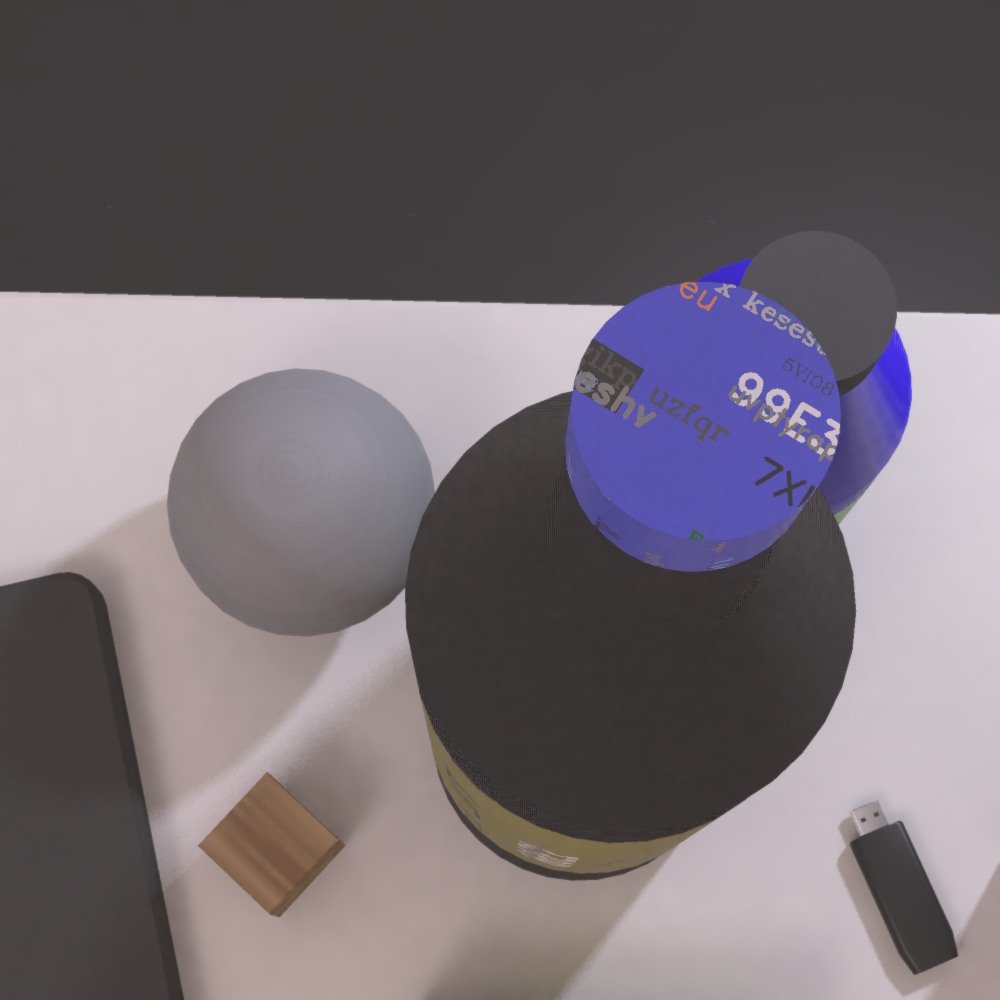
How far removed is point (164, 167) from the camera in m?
1.246

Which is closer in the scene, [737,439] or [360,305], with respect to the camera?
[737,439]

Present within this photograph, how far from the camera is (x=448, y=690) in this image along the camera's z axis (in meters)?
0.318

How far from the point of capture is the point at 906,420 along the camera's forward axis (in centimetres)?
41.3

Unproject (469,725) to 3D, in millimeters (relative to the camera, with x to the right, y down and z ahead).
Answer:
(-5, 36, 318)

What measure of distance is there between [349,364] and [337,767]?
109 millimetres

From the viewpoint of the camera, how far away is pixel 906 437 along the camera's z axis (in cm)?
53.0

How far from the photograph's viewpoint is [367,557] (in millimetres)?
465

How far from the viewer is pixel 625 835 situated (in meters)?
0.338

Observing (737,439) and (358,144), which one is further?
(358,144)

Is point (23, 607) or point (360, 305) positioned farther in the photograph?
point (360, 305)

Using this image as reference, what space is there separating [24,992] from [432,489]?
6.27 inches

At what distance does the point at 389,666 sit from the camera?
1.688 feet

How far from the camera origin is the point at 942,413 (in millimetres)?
532

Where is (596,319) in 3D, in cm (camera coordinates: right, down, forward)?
(2.6, -4.9, 53.7)

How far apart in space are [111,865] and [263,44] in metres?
0.869
